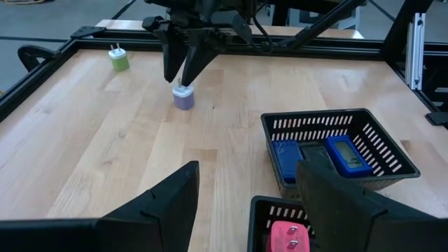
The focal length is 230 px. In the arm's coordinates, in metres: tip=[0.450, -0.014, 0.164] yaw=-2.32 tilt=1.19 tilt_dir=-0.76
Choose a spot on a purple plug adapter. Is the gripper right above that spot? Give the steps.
Purple plug adapter: pixel (183, 97)
Going straight down, the gripper lands: below the picture
Offset right in the picture ≈ -0.076 m
Offset up in the picture ≈ 0.237 m
Picture right, in the arm's axes = (cos(yaw), sin(yaw)) = (cos(-2.32), sin(-2.32)) = (-0.681, -0.732)
Picture up, in the arm's axes = (-sin(yaw), cos(yaw)) = (0.732, -0.681)
Move = offset right × picture right + offset up × picture up = -0.076 × (-0.681, -0.732) + 0.237 × (0.732, -0.681) = (0.225, -0.106) m
Goal = tip + move = (0.450, -0.014) + (0.225, -0.106) = (0.675, -0.120) m
Length of the move = √(0.225² + (-0.106)²) = 0.249 m
Lined up (within 0.02 m)? 0.249 ≥ 0.02, so no
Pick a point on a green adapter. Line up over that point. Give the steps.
Green adapter: pixel (118, 59)
Going straight down, the gripper lands: below the picture
Offset right in the picture ≈ -0.223 m
Offset up in the picture ≈ 0.359 m
Picture right, in the arm's axes = (cos(yaw), sin(yaw)) = (cos(-2.32), sin(-2.32)) = (-0.681, -0.732)
Picture up, in the arm's axes = (-sin(yaw), cos(yaw)) = (0.732, -0.681)
Move = offset right × picture right + offset up × picture up = -0.223 × (-0.681, -0.732) + 0.359 × (0.732, -0.681) = (0.415, -0.081) m
Goal = tip + move = (0.450, -0.014) + (0.415, -0.081) = (0.865, -0.095) m
Length of the move = √(0.415² + (-0.081)²) = 0.423 m
Already lined up (within 0.02 m)? 0.423 ≥ 0.02, so no
